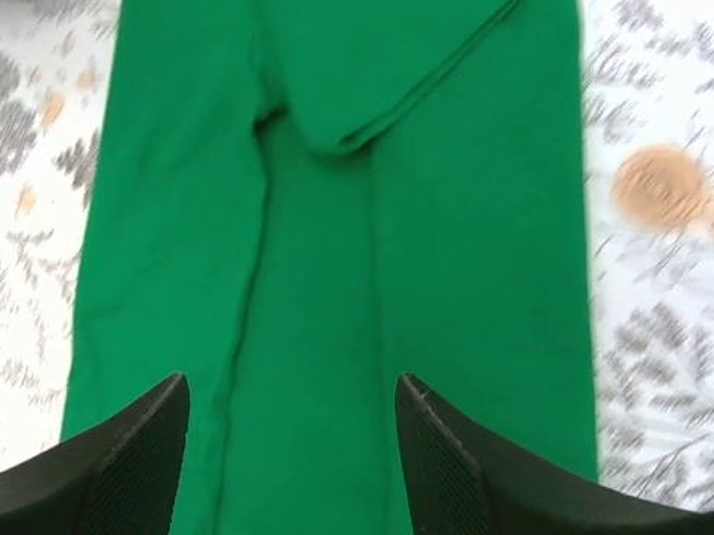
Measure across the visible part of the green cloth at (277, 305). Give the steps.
Real size ≈ 26.4 cm
Opposite edges: (76, 305), (586, 305)
Size in pixels = 586 - 76 = 510 px
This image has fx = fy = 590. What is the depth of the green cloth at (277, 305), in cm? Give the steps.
Distance = focal length * real size / size in pixels = 590 * 26.4 / 510 = 30.5 cm
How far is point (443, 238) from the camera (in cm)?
28.6
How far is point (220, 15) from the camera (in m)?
0.317
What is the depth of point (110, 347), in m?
0.326
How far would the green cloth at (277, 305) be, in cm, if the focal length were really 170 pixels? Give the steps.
Distance = focal length * real size / size in pixels = 170 * 26.4 / 510 = 8.8 cm
